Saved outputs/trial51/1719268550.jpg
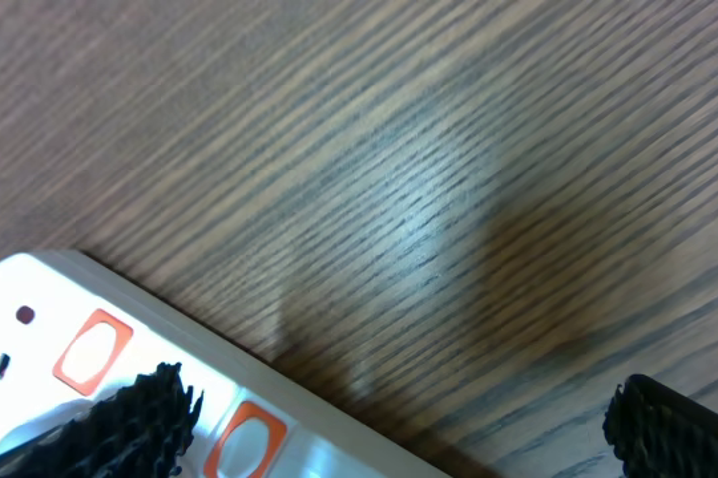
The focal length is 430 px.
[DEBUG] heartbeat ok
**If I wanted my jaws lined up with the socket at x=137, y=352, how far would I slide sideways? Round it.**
Left by 8 centimeters

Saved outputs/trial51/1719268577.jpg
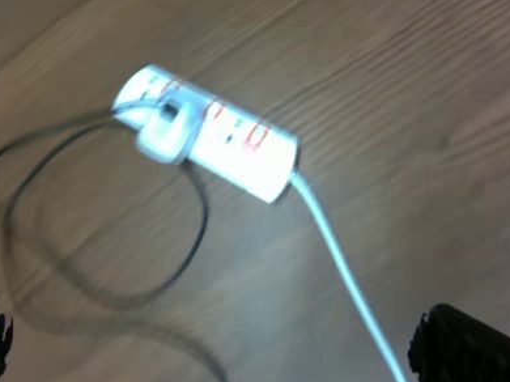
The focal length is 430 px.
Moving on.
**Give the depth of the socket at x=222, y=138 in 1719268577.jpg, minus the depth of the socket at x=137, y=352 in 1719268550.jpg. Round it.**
30 centimeters

